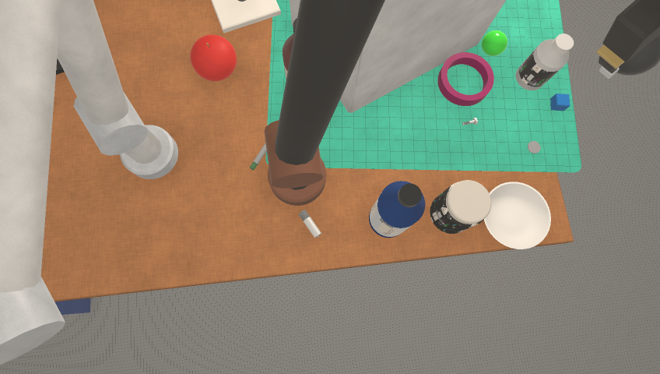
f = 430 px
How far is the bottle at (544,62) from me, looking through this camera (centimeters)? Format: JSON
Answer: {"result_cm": 73.7}
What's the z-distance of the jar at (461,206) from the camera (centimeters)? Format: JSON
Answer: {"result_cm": 65.1}
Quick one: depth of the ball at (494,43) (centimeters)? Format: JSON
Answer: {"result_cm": 79.3}
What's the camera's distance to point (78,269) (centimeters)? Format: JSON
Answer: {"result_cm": 71.5}
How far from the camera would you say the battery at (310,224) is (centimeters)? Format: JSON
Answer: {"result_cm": 73.0}
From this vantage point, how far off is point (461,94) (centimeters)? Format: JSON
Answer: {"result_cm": 78.5}
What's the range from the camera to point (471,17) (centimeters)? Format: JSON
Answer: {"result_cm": 69.7}
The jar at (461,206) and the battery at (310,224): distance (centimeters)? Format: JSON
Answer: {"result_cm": 24.7}
